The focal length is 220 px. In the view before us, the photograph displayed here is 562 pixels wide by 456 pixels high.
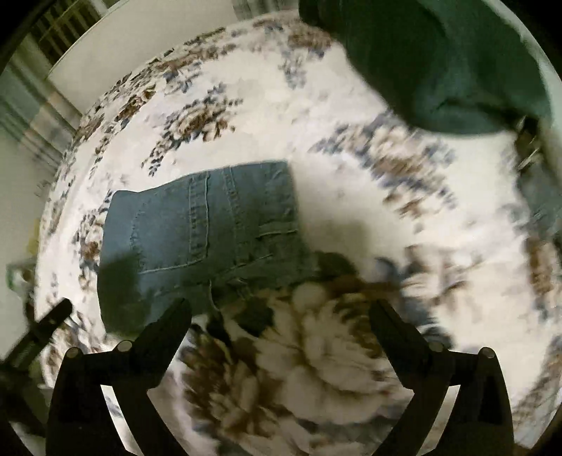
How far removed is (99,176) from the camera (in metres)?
0.410

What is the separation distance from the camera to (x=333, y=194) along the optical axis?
293 millimetres

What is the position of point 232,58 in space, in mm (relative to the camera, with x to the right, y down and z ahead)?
(-138, -539, 476)

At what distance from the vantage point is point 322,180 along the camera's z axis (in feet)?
0.988

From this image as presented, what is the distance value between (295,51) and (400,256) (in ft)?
1.929

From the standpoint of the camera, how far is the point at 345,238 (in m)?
0.273

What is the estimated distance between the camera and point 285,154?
323 mm

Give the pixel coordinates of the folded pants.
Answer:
[200, 231]

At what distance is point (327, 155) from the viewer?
312 mm

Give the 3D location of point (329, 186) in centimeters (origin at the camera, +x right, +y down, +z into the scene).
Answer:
(7.2, -7.2, 29.7)

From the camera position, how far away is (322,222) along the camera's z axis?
0.284 metres

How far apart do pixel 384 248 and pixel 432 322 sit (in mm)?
126

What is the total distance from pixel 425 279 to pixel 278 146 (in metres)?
0.297

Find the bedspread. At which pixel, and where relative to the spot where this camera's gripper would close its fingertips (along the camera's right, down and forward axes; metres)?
[351, 196], offset (0.100, -0.093, 0.158)

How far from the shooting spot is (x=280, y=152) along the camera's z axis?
326 mm

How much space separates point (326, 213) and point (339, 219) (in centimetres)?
2.0
